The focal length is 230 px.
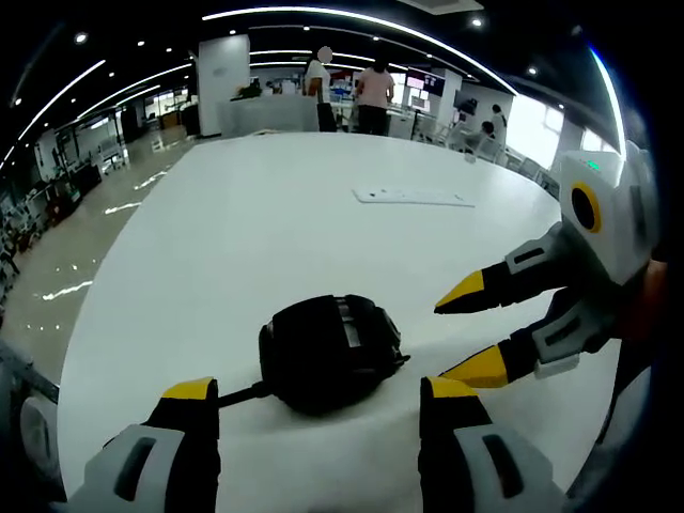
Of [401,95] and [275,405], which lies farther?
[401,95]

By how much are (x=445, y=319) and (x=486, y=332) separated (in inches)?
2.34

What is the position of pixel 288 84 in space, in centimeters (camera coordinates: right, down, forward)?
(-98.2, -446.0, 400.8)

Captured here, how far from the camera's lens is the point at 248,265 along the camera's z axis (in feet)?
0.81

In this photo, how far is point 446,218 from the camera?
36.9 centimetres

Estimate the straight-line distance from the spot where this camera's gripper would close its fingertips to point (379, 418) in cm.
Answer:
7.5

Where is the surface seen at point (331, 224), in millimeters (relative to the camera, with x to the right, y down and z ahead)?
(4, -65, 315)

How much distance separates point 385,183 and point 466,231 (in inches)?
7.73

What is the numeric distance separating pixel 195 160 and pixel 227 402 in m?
0.64

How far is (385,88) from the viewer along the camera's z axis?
209.5 cm

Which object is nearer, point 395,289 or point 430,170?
point 395,289

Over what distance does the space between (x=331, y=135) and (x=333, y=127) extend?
1876 mm

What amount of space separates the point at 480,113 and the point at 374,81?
2.64m

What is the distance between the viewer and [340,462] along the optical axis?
122mm

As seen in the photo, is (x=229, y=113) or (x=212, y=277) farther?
(x=229, y=113)

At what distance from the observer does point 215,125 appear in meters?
3.85

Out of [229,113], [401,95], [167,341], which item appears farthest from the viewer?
[401,95]

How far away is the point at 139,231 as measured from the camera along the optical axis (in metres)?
0.28

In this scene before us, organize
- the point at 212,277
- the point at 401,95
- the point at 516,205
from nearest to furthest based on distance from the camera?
the point at 212,277, the point at 516,205, the point at 401,95

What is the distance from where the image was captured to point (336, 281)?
0.24 metres

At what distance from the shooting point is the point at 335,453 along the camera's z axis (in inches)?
4.98

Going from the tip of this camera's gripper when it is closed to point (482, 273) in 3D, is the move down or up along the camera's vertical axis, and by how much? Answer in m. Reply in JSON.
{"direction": "up", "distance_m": 0.057}

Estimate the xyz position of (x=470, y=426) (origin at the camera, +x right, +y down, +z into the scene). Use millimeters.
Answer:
(47, 52, 51)

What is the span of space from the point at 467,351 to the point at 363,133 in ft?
10.05

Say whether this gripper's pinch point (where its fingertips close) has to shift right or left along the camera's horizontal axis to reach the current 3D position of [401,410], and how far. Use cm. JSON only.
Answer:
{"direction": "right", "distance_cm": 5.5}

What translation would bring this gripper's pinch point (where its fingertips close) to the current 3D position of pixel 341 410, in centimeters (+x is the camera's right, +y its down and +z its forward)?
(0.6, 5.0, 3.6)

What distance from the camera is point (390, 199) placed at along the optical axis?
1.281 ft
